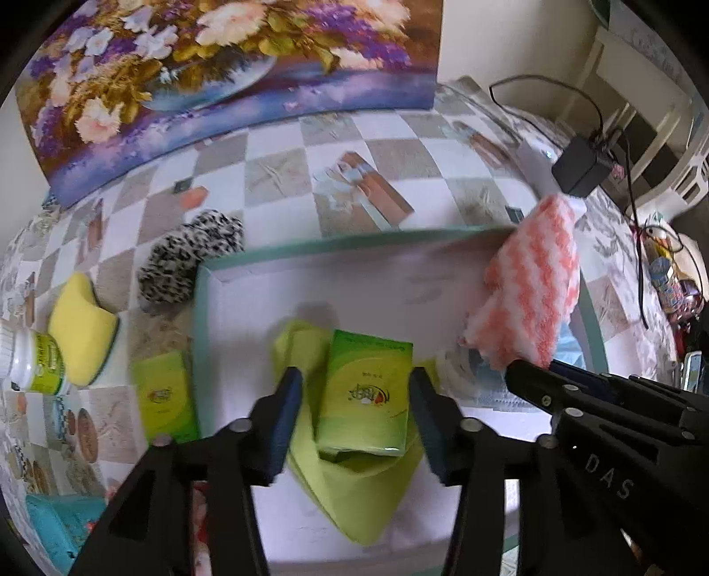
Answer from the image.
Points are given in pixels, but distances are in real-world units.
The Euclidean distance from the spot at pixel <164, 390> to the spot at pixel <267, 350> measures 0.077 m.
Comparing how far the spot at pixel <232, 126> and the spot at pixel <558, 281> are from the camera, the nearer is the spot at pixel <558, 281>.
From where the picture was taken, the spot at pixel <472, 318> is about 0.157 m away.
The camera depth at the spot at pixel <267, 350> is 0.170 m.
The camera's distance to the spot at pixel <365, 450> comes out to 0.124 m.
Along the camera's viewing axis, the spot at pixel <405, 361> is 0.144 m out.
The camera's distance to the spot at pixel <164, 390> comes out to 0.138 m.
